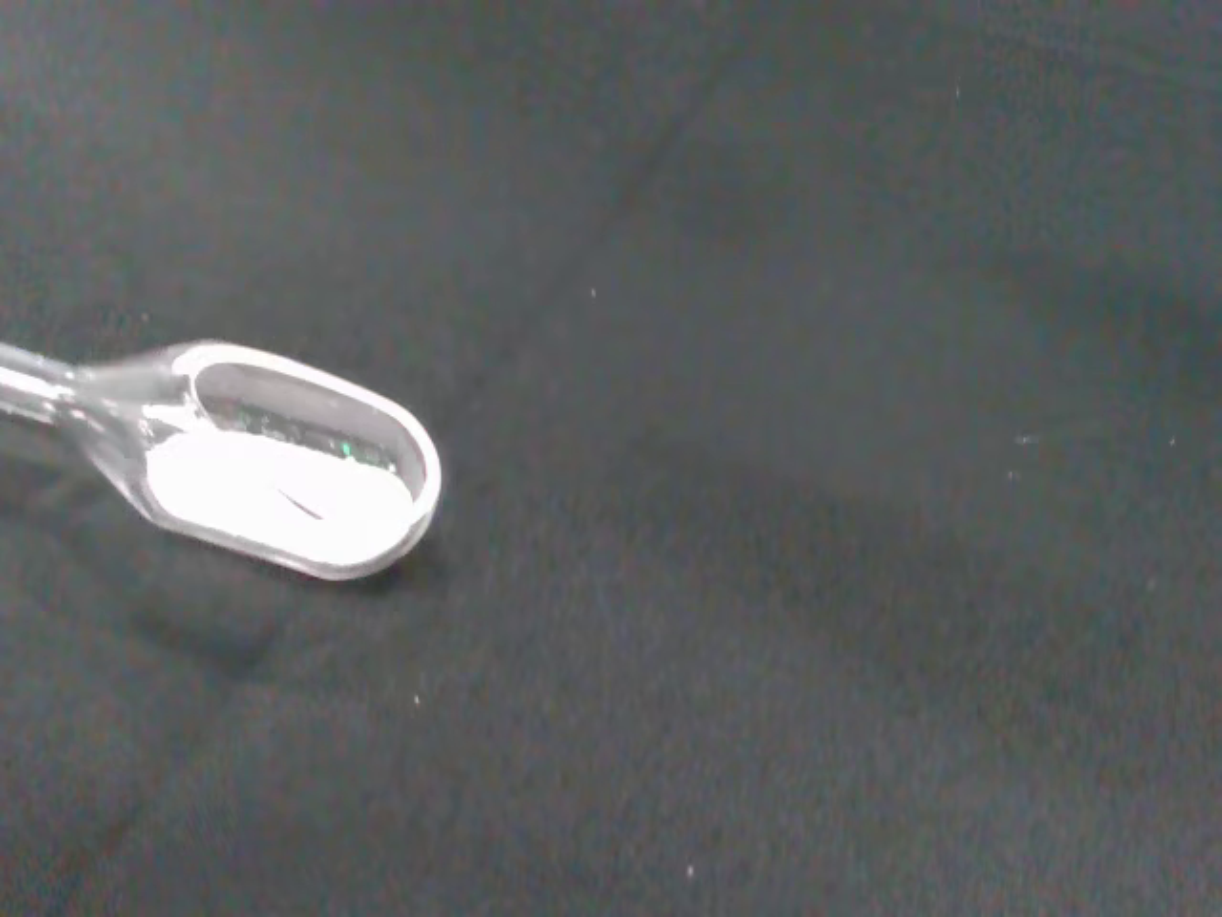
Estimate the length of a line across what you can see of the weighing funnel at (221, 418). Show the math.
Actual span ~ 3.8 cm
Edges: (184, 536), (244, 346)
Apparent span = sqrt((244 - 184)**2 + (536 - 346)**2) = 199 px
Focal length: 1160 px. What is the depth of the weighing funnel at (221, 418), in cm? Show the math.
Depth = focal length * actual span / apparent span = 1160 * 3.8 / 199 = 22.2 cm
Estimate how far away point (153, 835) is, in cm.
17.7
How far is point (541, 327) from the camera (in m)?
0.281
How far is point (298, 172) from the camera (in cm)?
31.7
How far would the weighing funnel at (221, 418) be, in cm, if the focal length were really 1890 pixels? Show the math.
Depth = focal length * actual span / apparent span = 1890 * 3.8 / 199 = 36.1 cm
